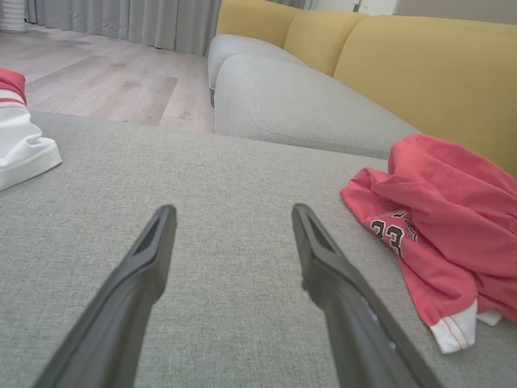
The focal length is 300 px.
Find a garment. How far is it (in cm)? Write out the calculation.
Pixel: (443, 208)
Edges: (398, 141), (515, 322)
Size in the image = sqrt((515 - 398)**2 + (322 - 141)**2) = 216 px
Physical size ~ 16.2 cm
Distance = focal length * physical size / size in the image = 300 * 16.2 / 216 = 22.5 cm
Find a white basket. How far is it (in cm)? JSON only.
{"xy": [12, 23], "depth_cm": 252.7}
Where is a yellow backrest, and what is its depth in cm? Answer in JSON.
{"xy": [505, 88], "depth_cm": 68.5}
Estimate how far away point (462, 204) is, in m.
0.234
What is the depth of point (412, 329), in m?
0.196
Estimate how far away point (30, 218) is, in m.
0.214
